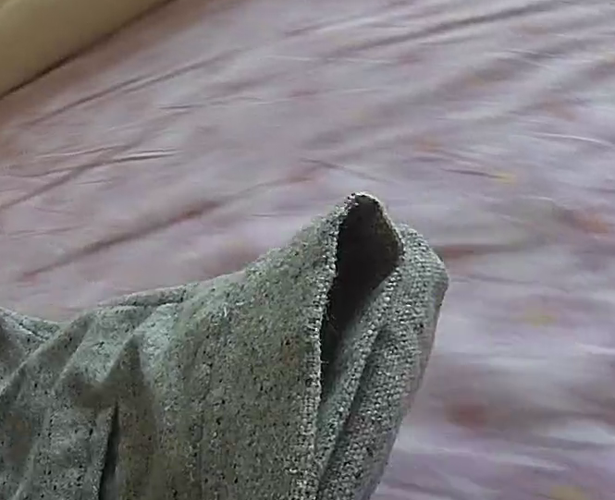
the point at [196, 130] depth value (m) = 0.52
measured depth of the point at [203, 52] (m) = 0.60
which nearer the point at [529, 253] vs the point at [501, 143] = point at [529, 253]
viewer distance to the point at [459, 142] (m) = 0.39
